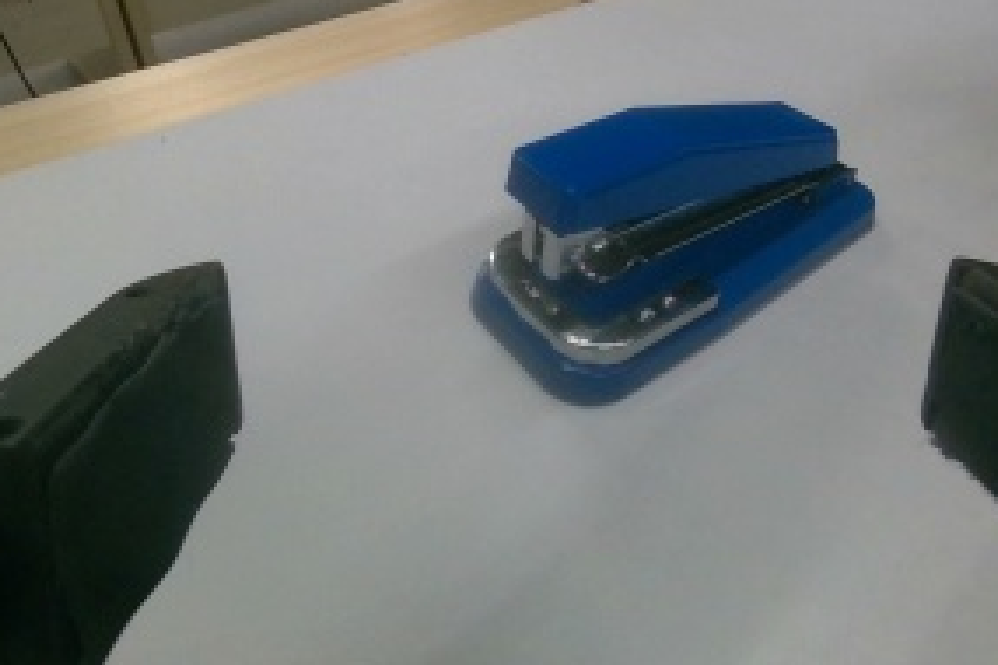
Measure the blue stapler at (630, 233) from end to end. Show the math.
Physical span ~ 11.4 cm
Opposite edges: (488, 326), (808, 118)
Span in the image = sqrt((808 - 488)**2 + (326 - 118)**2) = 382 px
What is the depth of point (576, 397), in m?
0.194
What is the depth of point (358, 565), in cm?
16.2
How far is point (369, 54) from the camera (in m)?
0.396
